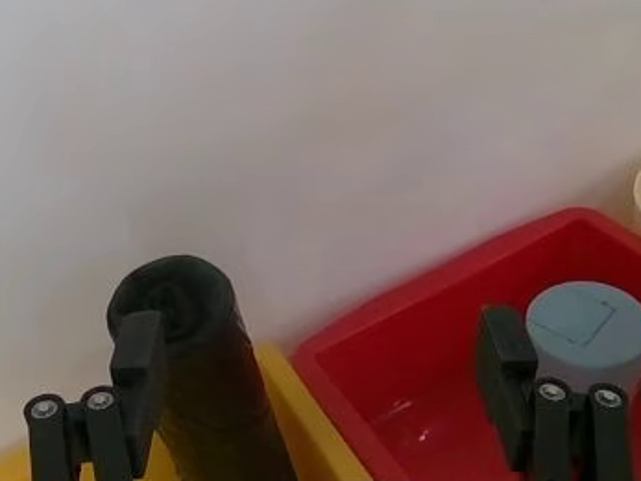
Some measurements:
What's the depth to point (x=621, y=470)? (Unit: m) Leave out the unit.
0.128

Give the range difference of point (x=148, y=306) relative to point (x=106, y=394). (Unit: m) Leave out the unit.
0.086

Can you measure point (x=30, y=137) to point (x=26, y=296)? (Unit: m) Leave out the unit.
0.066

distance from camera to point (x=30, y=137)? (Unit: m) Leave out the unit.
0.248

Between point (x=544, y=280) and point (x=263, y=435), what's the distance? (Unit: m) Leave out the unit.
0.201

